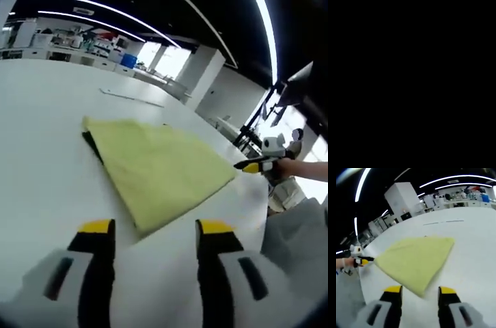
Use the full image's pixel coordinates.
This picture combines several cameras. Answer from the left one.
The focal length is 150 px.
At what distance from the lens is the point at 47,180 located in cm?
11.3

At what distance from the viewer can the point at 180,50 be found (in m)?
4.632

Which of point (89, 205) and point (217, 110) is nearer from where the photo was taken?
point (89, 205)

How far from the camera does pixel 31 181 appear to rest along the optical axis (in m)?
0.099

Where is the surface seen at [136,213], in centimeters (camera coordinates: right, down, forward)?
(-2.8, 5.2, 14.5)

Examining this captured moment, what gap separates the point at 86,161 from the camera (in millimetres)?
161

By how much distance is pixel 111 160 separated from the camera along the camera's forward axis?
0.596 ft

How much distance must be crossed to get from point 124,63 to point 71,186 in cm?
281.4

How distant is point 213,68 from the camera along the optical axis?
3707 mm

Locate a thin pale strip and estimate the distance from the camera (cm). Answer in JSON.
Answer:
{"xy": [132, 100], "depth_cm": 45.7}

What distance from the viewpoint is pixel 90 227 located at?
86 mm

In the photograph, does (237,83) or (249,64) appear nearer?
(249,64)

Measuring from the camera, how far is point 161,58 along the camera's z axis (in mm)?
5162

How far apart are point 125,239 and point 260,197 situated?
1.530ft

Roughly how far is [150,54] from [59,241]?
7.492 metres

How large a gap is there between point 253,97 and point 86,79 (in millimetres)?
5255

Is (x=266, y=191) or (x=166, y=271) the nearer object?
(x=166, y=271)

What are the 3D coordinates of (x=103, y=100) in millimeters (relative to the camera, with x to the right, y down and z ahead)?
(-161, -168, 334)
